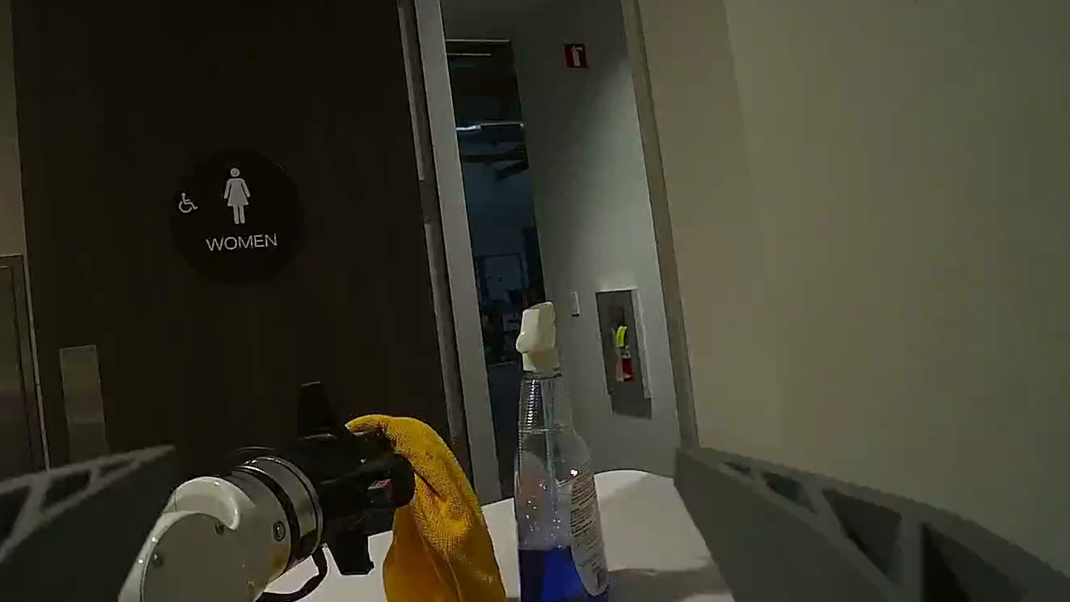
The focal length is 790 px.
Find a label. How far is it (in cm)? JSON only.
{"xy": [587, 545], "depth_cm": 66.1}
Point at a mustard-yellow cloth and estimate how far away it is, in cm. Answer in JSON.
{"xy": [443, 584], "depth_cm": 54.8}
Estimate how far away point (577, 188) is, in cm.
411.9
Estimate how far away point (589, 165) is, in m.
3.99
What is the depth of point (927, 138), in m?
0.47
